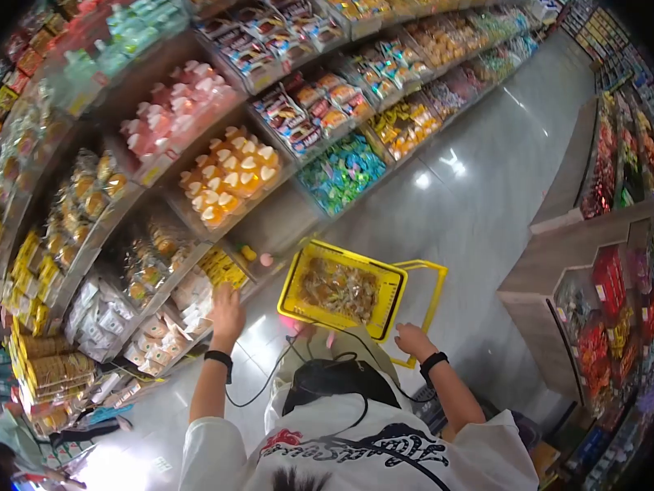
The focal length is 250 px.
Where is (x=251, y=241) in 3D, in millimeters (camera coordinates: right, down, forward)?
(-273, -15, 879)

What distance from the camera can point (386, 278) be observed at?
40.32 inches

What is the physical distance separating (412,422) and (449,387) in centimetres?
9.8

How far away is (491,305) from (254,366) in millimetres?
1448

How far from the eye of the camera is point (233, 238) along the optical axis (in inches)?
35.50

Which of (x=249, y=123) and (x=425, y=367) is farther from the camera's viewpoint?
(x=249, y=123)

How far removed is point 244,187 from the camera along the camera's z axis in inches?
23.29

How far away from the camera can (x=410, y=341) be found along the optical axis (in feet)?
1.762

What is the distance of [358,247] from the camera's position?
1528mm

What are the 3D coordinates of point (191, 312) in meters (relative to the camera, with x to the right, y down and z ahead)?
(-0.435, 0.216, 0.707)

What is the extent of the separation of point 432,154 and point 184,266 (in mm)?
1570

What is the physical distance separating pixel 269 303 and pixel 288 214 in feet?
2.473

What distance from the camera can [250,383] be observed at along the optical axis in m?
1.251

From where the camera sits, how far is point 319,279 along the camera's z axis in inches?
40.90

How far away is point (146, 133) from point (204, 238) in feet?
0.973

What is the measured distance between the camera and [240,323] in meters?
0.553

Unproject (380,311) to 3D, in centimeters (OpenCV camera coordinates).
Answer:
(21.4, 26.4, 97.0)

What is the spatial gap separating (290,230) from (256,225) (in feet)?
0.438

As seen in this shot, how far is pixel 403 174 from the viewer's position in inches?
55.87
